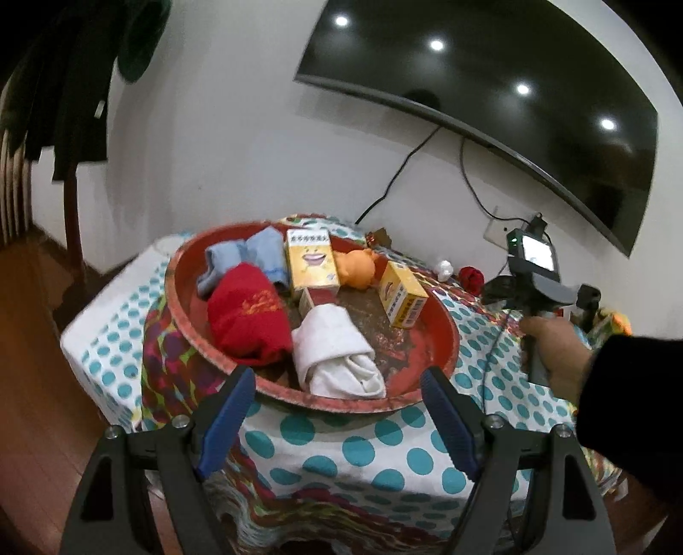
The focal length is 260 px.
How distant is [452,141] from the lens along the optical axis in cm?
46.7

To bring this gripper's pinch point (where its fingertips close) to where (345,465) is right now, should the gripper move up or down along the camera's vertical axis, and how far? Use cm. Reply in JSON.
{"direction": "down", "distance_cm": 8.3}

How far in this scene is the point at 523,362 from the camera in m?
0.263

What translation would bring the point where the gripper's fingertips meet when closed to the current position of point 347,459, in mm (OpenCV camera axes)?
(8, 79, 26)

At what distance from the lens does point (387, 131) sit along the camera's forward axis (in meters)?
0.488

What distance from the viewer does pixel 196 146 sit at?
0.569 meters

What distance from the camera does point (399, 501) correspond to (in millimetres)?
159

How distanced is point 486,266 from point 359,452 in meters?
0.580

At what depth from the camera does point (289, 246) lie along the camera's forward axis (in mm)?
302

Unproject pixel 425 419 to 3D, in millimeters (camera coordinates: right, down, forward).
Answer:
(79, 110, 205)

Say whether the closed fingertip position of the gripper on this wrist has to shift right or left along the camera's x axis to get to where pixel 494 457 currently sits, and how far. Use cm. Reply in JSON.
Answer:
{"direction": "right", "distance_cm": 4.5}

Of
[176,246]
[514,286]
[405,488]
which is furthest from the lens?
[176,246]

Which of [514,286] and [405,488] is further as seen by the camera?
[514,286]

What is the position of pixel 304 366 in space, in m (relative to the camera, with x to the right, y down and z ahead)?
(-0.023, 0.049, 0.175)

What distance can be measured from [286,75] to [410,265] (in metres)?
0.545

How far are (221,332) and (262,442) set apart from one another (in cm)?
8.9

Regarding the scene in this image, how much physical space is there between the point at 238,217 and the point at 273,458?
62.6 cm

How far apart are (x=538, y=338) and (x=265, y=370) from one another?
297 millimetres

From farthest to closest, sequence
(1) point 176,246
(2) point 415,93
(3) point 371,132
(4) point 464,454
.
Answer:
(1) point 176,246 → (3) point 371,132 → (2) point 415,93 → (4) point 464,454

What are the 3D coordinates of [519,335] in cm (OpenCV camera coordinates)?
(36.2, 8.1, 42.7)

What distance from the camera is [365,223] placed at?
23.50 inches

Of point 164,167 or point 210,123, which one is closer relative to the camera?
point 210,123

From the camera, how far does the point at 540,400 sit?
26.7 cm

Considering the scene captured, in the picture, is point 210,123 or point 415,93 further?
point 210,123

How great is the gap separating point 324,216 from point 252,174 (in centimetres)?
22.9

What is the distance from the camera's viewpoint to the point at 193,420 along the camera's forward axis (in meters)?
0.069

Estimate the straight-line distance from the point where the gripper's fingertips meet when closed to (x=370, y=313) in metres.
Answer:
0.205
